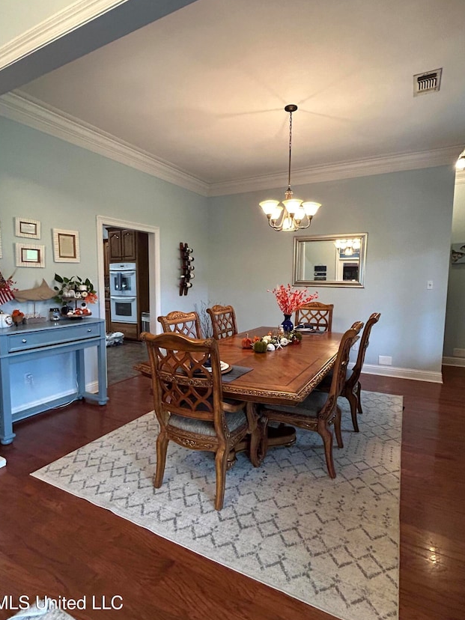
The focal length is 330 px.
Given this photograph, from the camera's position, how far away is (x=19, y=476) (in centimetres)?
220

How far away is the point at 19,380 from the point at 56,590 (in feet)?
7.21

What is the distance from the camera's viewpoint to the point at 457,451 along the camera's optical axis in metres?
2.53

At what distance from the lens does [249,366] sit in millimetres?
2203

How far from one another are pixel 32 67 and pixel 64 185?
1.88 metres

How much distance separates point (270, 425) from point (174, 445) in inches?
33.5

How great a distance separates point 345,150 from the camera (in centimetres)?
415

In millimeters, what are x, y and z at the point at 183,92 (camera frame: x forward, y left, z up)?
(2796, 407, 1817)

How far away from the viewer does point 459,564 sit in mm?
1541

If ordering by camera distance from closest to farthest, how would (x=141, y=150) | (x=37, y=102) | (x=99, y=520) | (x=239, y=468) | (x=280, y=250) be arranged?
(x=99, y=520), (x=239, y=468), (x=37, y=102), (x=141, y=150), (x=280, y=250)

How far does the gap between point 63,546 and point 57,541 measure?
2.2 inches

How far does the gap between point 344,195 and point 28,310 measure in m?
4.15

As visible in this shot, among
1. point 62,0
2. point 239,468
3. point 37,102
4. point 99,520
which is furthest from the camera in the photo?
point 37,102

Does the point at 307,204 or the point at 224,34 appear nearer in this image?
the point at 224,34

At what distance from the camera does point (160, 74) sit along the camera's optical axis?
2.54m

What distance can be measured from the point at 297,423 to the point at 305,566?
0.81 meters

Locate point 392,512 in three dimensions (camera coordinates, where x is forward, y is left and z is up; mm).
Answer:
(1874, -904, -1143)

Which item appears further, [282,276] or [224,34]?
[282,276]

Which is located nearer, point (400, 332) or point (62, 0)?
point (62, 0)

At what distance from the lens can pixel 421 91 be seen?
9.09ft

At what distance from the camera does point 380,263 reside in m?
4.56

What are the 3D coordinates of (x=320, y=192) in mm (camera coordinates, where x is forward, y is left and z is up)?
(4839, -1278, 1706)

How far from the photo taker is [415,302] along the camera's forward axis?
4412 millimetres
